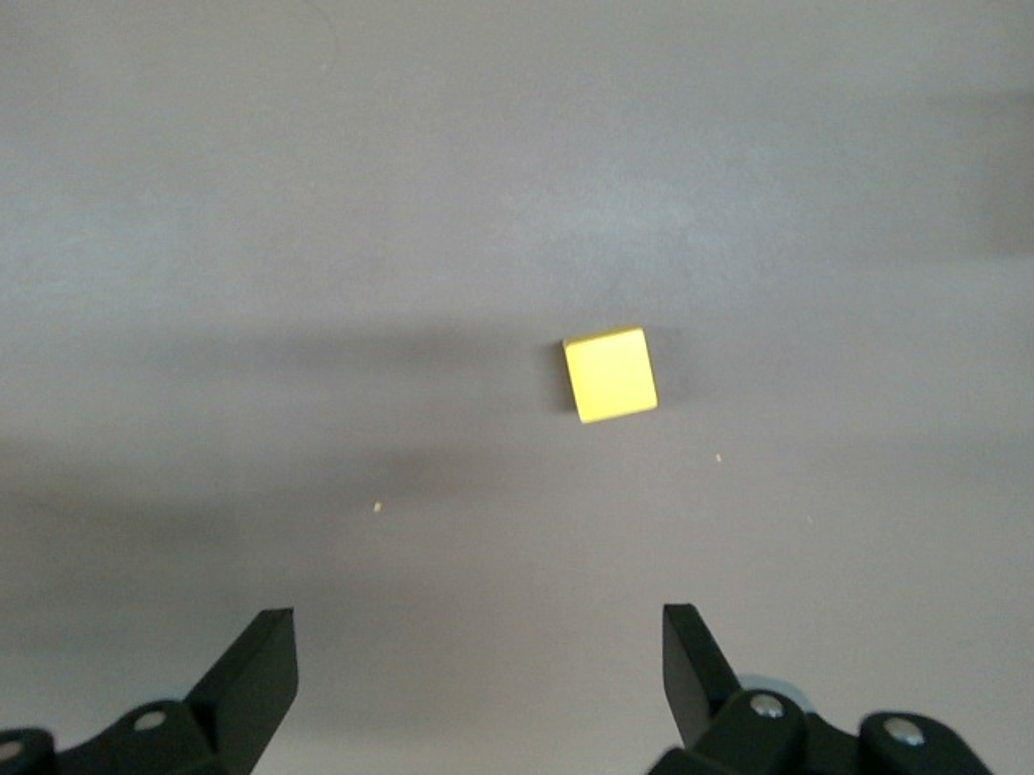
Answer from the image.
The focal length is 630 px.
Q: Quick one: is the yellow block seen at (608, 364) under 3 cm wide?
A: no
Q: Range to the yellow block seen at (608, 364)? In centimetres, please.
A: 37.9 cm
